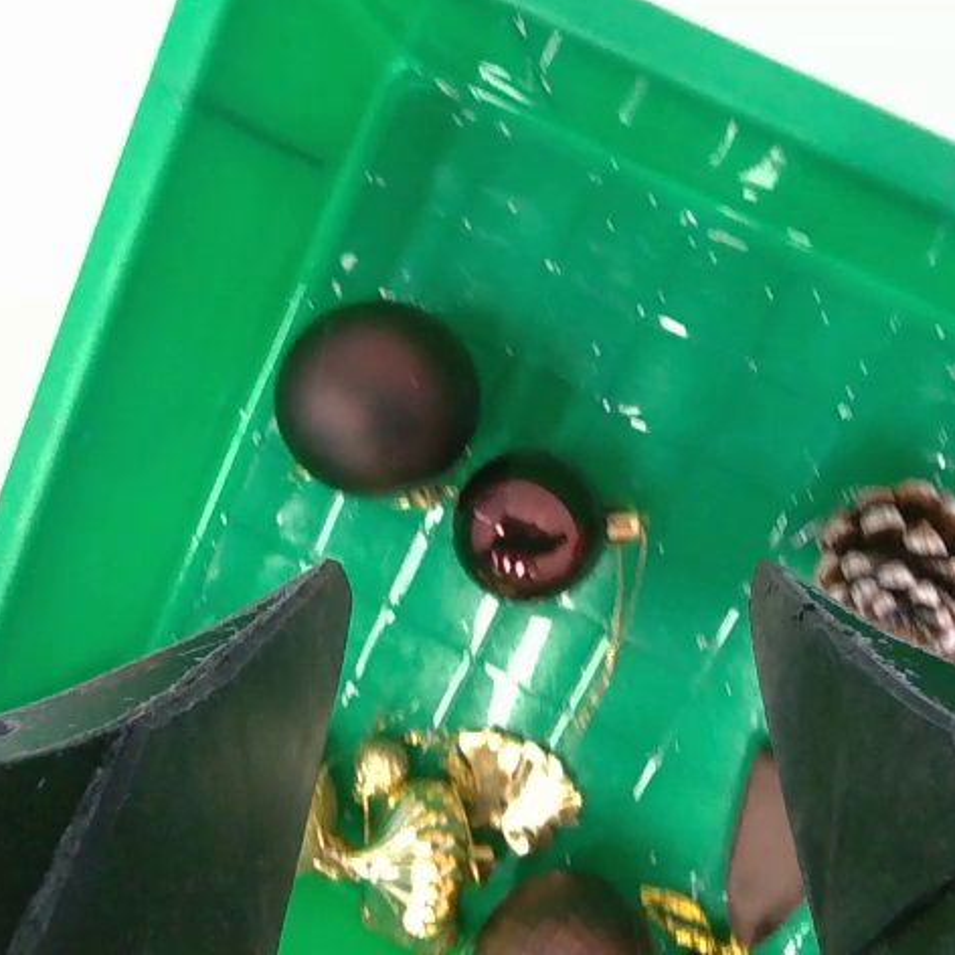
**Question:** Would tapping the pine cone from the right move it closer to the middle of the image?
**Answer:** yes

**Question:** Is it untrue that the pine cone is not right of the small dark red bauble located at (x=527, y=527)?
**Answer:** yes

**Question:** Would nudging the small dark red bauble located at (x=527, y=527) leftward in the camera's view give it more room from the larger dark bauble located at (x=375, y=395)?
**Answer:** no

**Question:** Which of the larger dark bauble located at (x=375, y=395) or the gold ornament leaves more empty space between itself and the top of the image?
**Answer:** the gold ornament

